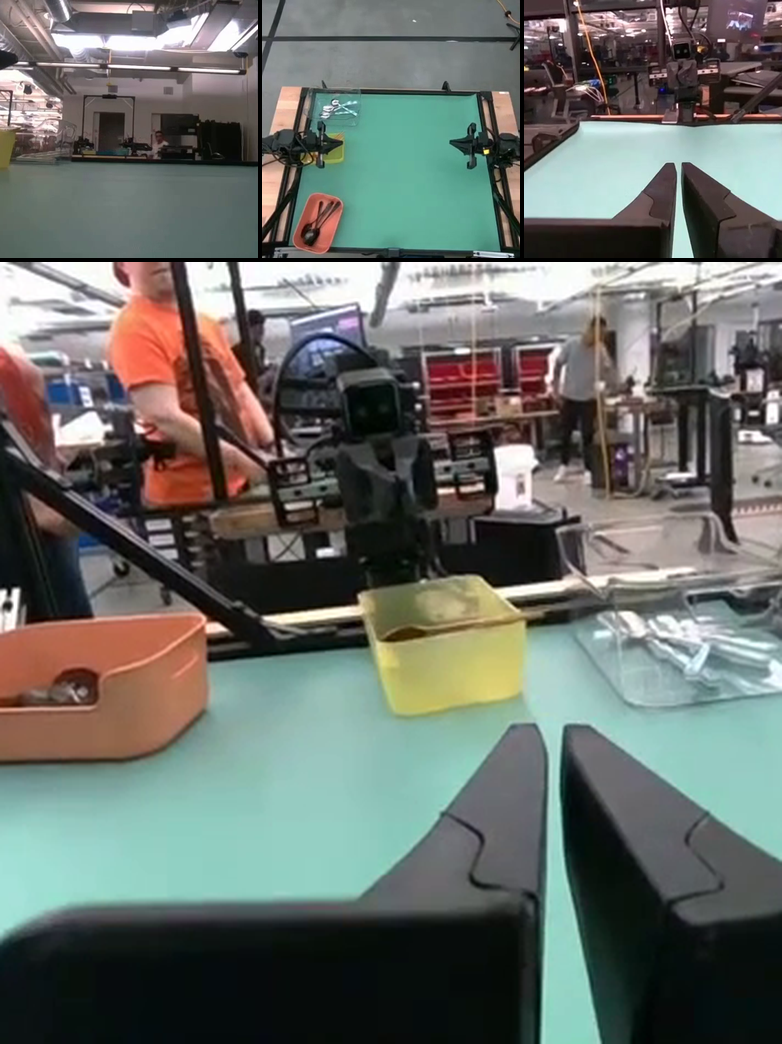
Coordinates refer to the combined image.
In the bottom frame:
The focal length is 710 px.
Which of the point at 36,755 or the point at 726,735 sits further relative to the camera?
the point at 36,755

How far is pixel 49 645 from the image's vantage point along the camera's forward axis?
684mm

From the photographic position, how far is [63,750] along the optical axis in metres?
0.582

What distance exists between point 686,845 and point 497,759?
3.0cm

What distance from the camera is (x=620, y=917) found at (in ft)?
0.243

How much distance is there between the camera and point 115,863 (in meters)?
0.445

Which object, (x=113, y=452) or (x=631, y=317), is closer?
(x=113, y=452)

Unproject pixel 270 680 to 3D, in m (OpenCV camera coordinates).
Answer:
(-0.112, 0.026, 0.712)

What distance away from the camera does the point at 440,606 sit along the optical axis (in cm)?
72.8

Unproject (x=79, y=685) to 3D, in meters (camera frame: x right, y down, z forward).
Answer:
(-0.277, 0.029, 0.685)

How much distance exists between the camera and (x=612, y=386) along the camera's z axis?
4.761 m

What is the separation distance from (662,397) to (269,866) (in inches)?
198.08

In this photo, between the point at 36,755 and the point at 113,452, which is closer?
the point at 36,755

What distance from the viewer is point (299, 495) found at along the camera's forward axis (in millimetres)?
583

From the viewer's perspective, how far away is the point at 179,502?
2.211m

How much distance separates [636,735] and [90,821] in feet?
1.236

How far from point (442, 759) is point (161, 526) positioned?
5.993 ft
